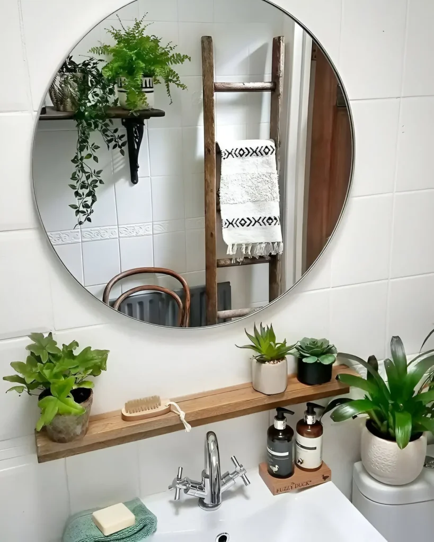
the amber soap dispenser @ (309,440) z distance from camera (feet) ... 6.3
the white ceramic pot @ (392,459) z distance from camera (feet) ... 6.3
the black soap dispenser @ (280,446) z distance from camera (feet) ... 6.3
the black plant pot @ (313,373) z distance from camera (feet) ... 6.3
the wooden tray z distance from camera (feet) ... 6.3
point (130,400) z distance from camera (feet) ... 6.0
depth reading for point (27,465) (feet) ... 5.9
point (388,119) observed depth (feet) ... 6.3
